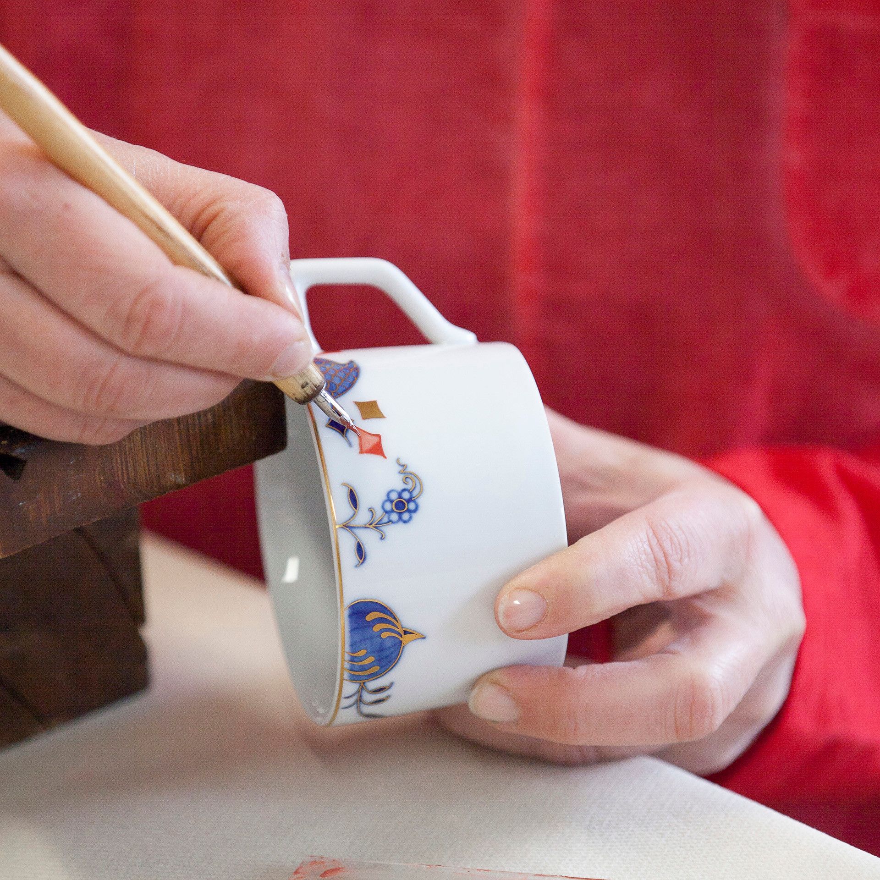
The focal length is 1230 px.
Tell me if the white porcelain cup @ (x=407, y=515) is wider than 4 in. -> Nope.
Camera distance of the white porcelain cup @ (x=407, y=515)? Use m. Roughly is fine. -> About 0.23 m.
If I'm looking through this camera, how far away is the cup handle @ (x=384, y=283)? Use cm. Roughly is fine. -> About 27 cm.
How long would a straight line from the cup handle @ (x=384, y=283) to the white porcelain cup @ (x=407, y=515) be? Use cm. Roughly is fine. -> About 6 cm.
